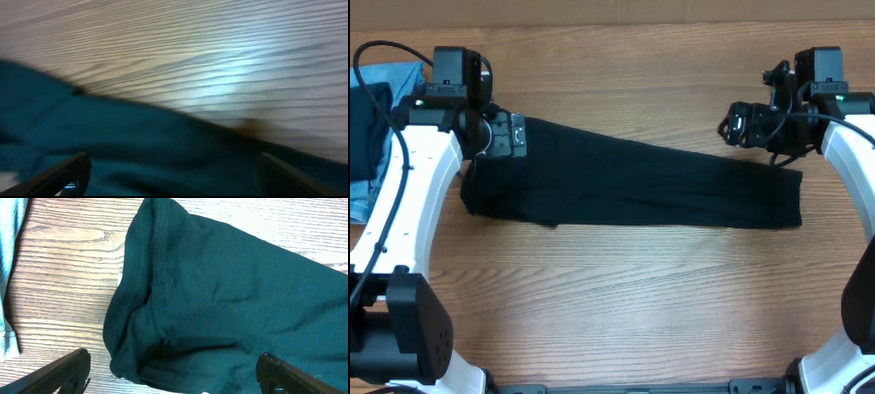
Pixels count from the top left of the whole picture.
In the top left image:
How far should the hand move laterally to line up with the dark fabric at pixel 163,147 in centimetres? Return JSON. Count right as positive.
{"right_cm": -1.0}
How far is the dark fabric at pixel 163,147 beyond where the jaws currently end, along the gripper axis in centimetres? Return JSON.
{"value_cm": 9.0}
